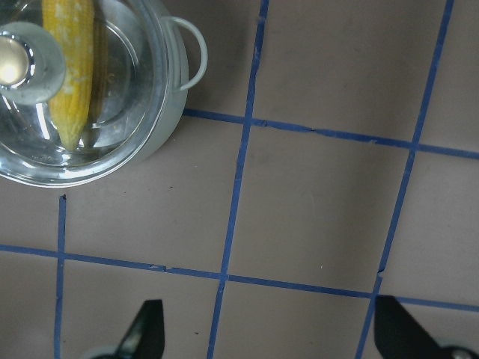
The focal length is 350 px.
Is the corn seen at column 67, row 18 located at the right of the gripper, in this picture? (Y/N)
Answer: N
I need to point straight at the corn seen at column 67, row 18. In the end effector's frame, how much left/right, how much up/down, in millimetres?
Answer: 192 mm left and 202 mm up
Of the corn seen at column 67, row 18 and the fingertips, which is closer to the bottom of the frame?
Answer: the fingertips
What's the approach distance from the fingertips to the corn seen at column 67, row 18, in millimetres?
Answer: approx. 222 mm
